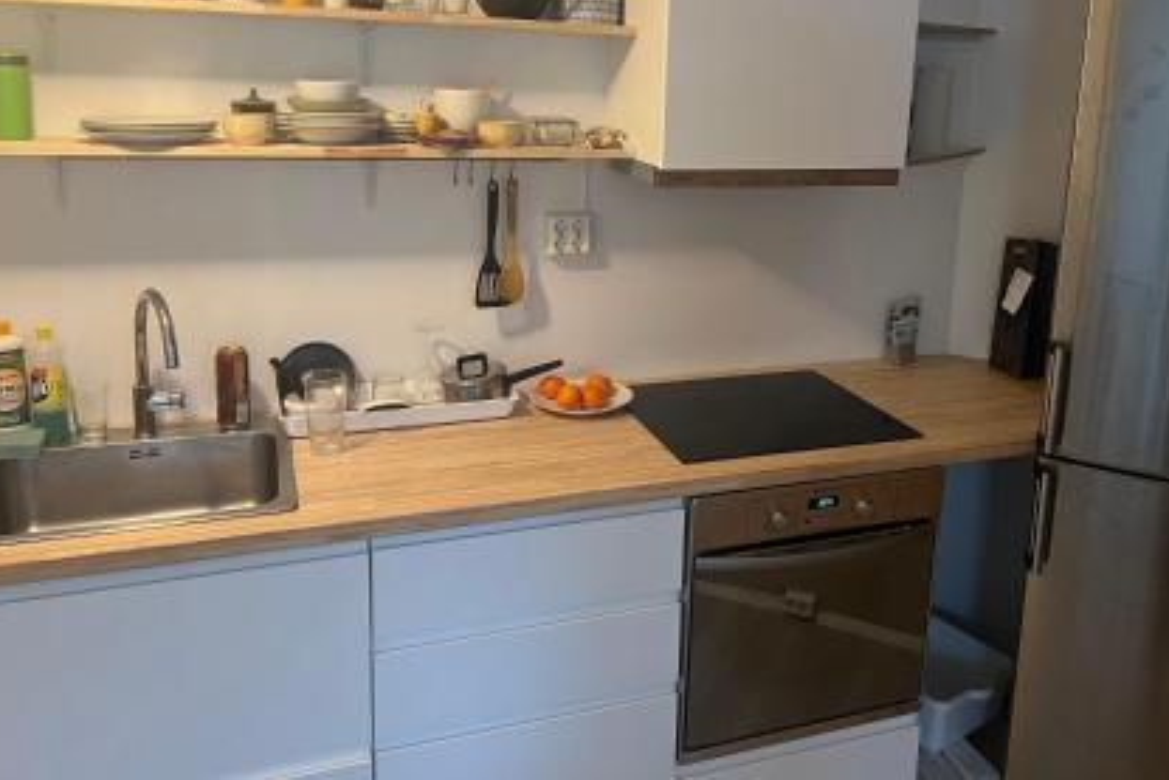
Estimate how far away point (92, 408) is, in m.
2.023
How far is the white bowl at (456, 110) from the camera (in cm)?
201.6
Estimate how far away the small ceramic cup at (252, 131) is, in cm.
182.0
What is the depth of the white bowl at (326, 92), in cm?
189.7
